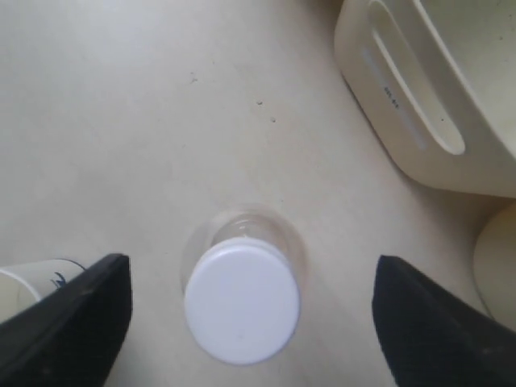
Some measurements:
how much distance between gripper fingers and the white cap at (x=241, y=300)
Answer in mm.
13 millimeters.
